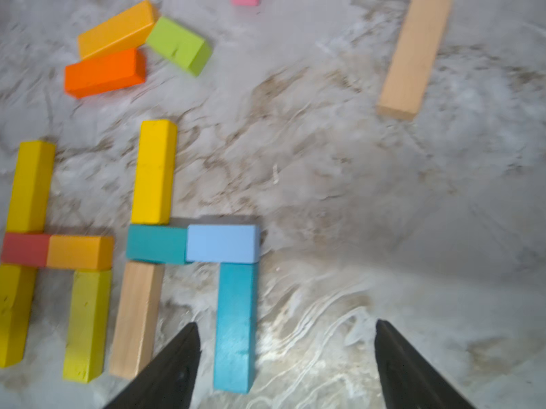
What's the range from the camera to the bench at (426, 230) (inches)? 6.6in
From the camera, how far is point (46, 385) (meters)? 0.240m
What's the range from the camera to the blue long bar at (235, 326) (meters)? 0.183m
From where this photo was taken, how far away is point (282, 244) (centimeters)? 19.4cm
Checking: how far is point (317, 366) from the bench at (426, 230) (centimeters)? 12.9cm
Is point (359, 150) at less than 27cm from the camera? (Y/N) Y
